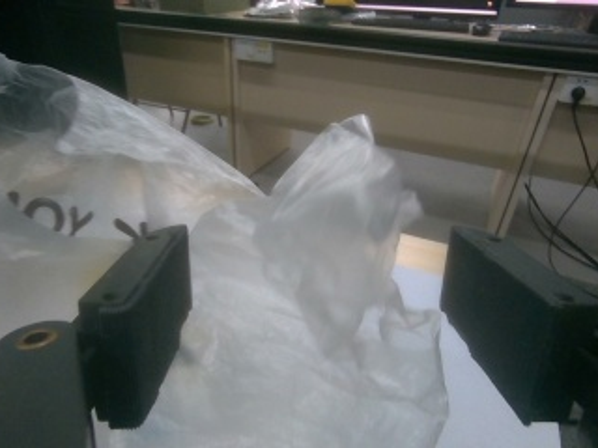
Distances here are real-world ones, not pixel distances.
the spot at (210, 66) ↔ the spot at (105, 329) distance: 178.3 cm
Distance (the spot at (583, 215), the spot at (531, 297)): 215.2 cm
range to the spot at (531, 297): 7.1 cm
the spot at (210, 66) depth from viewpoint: 168.0 cm
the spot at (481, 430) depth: 28.9 cm
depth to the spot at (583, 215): 184.3 cm
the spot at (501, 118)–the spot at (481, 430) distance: 137.8 cm
